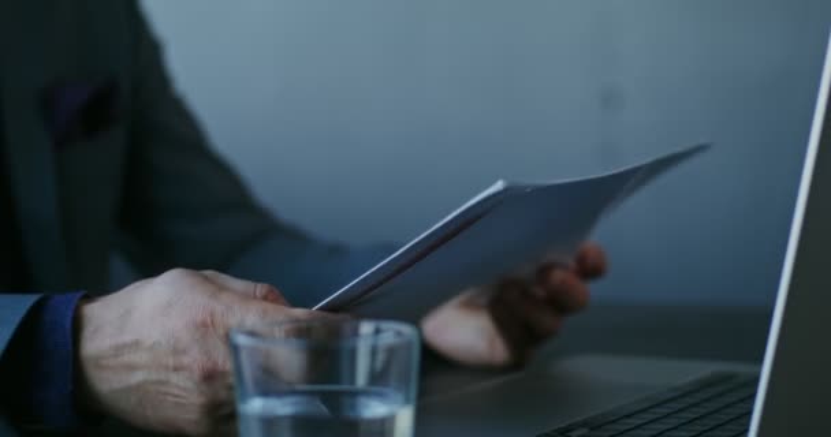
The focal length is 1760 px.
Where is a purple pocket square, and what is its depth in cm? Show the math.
Position in the image: (79, 109)
Opposite edges: (45, 122), (119, 96)
Span in pixels = √((119 - 45)² + (122 - 96)²) = 78 px
Actual span ≈ 7.1 cm
Distance = focal length · actual span / span in pixels = 1760 · 7.1 / 78 = 160.2 cm
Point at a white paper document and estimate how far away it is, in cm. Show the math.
Position in the image: (492, 241)
Opposite edges: (320, 309), (705, 145)
Span in pixels = √((705 - 320)² + (309 - 145)²) = 418 px
Actual span ≈ 26.1 cm
Distance = focal length · actual span / span in pixels = 1760 · 26.1 / 418 = 109.9 cm
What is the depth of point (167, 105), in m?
1.79
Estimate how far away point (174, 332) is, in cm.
100.1
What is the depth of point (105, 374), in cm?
103.5
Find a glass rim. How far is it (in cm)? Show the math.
Position in the image: (334, 343)
Opposite edges: (228, 336), (418, 332)
Span in pixels = √((418 - 228)² + (336 - 332)²) = 190 px
Actual span ≈ 9.4 cm
Distance = focal length · actual span / span in pixels = 1760 · 9.4 / 190 = 87.1 cm
